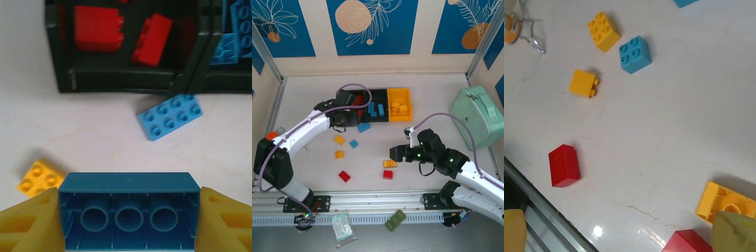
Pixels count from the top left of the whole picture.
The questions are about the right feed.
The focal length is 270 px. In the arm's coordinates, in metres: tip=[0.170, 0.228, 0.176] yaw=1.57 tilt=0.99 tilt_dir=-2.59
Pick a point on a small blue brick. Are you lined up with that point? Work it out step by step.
Small blue brick: pixel (635, 55)
Where the gripper would land if it went straight down: (746, 220)
Error right in the image ≈ -0.088 m
Error up in the image ≈ 0.179 m
Image right, in the arm's axes = (cos(yaw), sin(yaw)) = (cos(1.57), sin(1.57)) = (0.001, 1.000)
Image up, in the arm's axes = (-sin(yaw), cos(yaw)) = (-1.000, 0.001)
Move = error right × image right + error up × image up = -0.088 × (0.001, 1.000) + 0.179 × (-1.000, 0.001) = (-0.179, -0.088) m
Target = tip + move = (0.170, 0.228) + (-0.179, -0.088) = (-0.009, 0.140) m
Distance to move = √((-0.179)² + (-0.088)²) = 0.199 m
Lined up (within 0.02 m)? 0.199 ≥ 0.02, so no
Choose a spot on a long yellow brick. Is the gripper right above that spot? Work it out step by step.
Long yellow brick: pixel (739, 204)
Where the gripper would land if it went straight down: (746, 220)
Error right in the image ≈ 0.002 m
Error up in the image ≈ 0.012 m
Image right, in the arm's axes = (cos(yaw), sin(yaw)) = (cos(1.57), sin(1.57)) = (0.001, 1.000)
Image up, in the arm's axes = (-sin(yaw), cos(yaw)) = (-1.000, 0.001)
Move = error right × image right + error up × image up = 0.002 × (0.001, 1.000) + 0.012 × (-1.000, 0.001) = (-0.012, 0.002) m
Target = tip + move = (0.170, 0.228) + (-0.012, 0.002) = (0.158, 0.230) m
Distance to move = √((-0.012)² + 0.002²) = 0.012 m
Lined up (within 0.02 m)? 0.012 < 0.02, so yes
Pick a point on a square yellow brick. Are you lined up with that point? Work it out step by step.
Square yellow brick: pixel (603, 31)
Where the gripper would land if it went straight down: (746, 220)
Error right in the image ≈ -0.139 m
Error up in the image ≈ 0.239 m
Image right, in the arm's axes = (cos(yaw), sin(yaw)) = (cos(1.57), sin(1.57)) = (0.001, 1.000)
Image up, in the arm's axes = (-sin(yaw), cos(yaw)) = (-1.000, 0.001)
Move = error right × image right + error up × image up = -0.139 × (0.001, 1.000) + 0.239 × (-1.000, 0.001) = (-0.239, -0.139) m
Target = tip + move = (0.170, 0.228) + (-0.239, -0.139) = (-0.069, 0.089) m
Distance to move = √((-0.239)² + (-0.139)²) = 0.276 m
Lined up (within 0.02 m)? 0.276 ≥ 0.02, so no
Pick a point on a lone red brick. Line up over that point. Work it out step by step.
Lone red brick: pixel (563, 164)
Where the gripper would land if it went straight down: (746, 220)
Error right in the image ≈ -0.203 m
Error up in the image ≈ 0.066 m
Image right, in the arm's axes = (cos(yaw), sin(yaw)) = (cos(1.57), sin(1.57)) = (0.001, 1.000)
Image up, in the arm's axes = (-sin(yaw), cos(yaw)) = (-1.000, 0.001)
Move = error right × image right + error up × image up = -0.203 × (0.001, 1.000) + 0.066 × (-1.000, 0.001) = (-0.066, -0.203) m
Target = tip + move = (0.170, 0.228) + (-0.066, -0.203) = (0.104, 0.025) m
Distance to move = √((-0.066)² + (-0.203)²) = 0.213 m
Lined up to begin with (within 0.02 m)? 0.213 ≥ 0.02, so no
